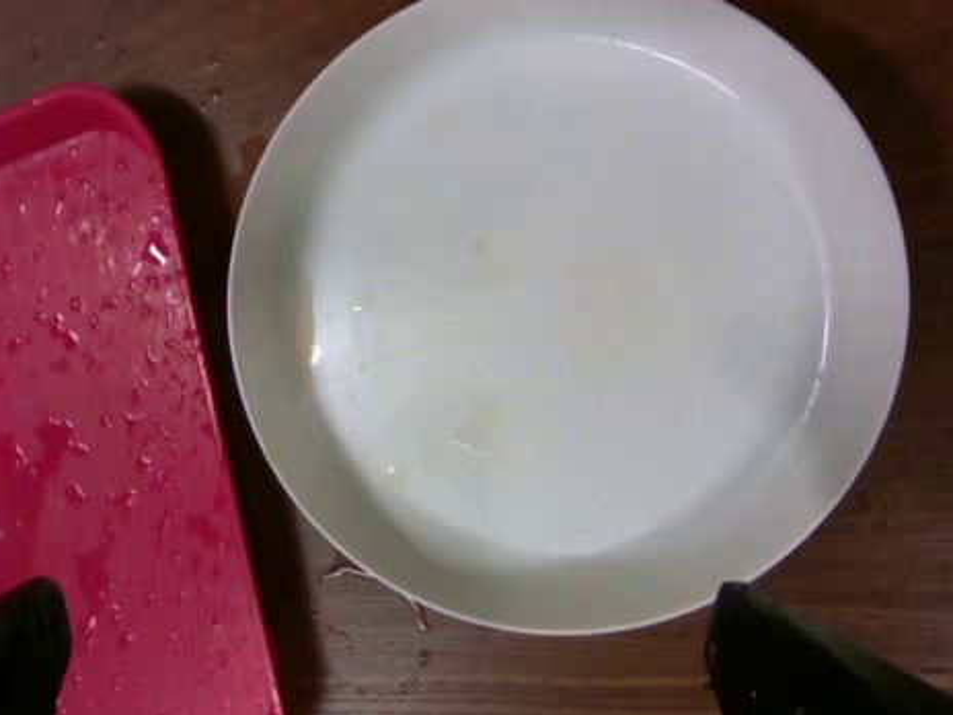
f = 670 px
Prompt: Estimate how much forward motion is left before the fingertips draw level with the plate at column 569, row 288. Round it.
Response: 13 cm

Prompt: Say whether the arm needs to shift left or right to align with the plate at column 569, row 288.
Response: right

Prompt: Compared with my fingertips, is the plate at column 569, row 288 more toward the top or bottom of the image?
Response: top

